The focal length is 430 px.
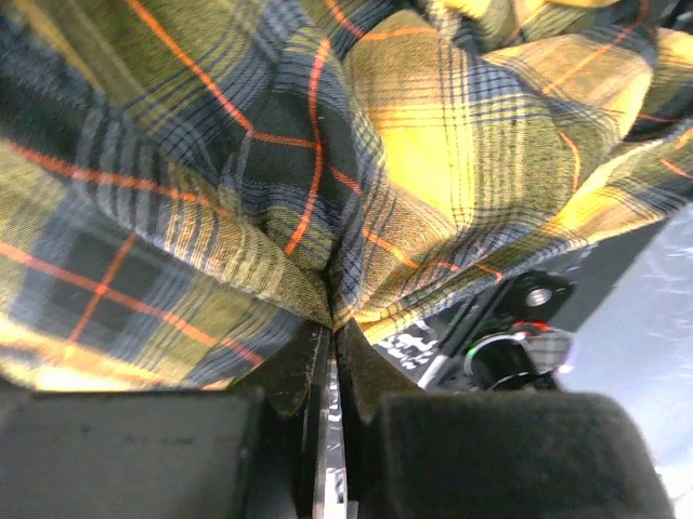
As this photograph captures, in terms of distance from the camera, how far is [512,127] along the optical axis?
17.8 cm

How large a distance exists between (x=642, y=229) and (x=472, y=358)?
19.2 centimetres

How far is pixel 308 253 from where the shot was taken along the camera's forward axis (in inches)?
6.19

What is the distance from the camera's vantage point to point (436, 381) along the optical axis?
0.469m

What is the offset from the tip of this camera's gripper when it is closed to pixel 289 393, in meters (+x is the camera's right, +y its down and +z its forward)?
(-0.007, 0.004, -0.074)

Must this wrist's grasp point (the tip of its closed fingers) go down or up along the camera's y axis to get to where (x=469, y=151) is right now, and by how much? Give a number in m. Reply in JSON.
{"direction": "up", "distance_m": 0.066}

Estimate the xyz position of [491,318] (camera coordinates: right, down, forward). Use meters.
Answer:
(0.153, 0.056, 0.424)

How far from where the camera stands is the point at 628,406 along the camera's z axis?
53.0 cm

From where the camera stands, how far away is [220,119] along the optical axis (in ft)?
0.599

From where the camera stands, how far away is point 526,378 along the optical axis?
356mm

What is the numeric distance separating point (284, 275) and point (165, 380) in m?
0.092

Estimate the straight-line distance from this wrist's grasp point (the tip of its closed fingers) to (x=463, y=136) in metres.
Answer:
0.095

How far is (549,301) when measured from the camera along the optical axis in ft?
1.371

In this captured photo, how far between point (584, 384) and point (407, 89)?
465mm

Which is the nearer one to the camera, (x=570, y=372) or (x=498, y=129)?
(x=498, y=129)

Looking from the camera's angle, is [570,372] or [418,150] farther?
[570,372]

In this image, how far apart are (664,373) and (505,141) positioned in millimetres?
488

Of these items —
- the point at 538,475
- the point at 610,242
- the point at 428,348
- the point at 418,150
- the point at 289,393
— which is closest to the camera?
the point at 538,475

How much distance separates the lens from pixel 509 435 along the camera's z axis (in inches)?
1.25

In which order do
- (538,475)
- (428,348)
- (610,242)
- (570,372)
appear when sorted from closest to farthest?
1. (538,475)
2. (610,242)
3. (428,348)
4. (570,372)

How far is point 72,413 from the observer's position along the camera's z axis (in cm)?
3.3

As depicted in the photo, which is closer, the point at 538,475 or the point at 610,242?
the point at 538,475

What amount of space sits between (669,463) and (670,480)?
0.184ft

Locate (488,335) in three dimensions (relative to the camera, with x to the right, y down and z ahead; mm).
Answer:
(148, 73, 419)

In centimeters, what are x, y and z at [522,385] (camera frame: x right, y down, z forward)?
(15.2, 10.2, 35.0)

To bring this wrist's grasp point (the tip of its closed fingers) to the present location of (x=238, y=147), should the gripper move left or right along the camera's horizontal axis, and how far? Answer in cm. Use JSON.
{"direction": "left", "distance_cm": 4.1}

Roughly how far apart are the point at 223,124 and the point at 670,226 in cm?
40.0
